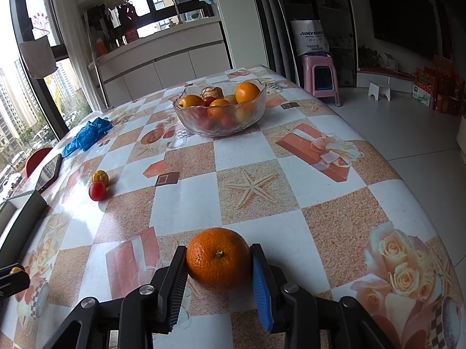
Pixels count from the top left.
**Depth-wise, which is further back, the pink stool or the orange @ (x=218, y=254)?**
pink stool

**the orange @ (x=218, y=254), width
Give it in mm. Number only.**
35

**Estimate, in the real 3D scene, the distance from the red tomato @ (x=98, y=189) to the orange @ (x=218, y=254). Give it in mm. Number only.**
179

